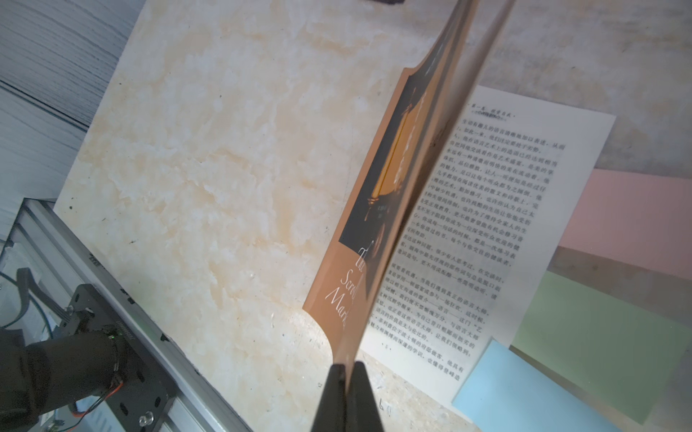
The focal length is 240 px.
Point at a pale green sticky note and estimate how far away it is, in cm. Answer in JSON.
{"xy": [613, 347], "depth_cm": 15.1}
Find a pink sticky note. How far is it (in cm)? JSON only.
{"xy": [630, 222], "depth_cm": 15.5}
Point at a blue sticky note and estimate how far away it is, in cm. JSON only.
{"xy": [510, 399], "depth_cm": 16.4}
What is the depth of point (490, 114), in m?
0.187
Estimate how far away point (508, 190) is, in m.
0.177
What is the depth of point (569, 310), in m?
0.159
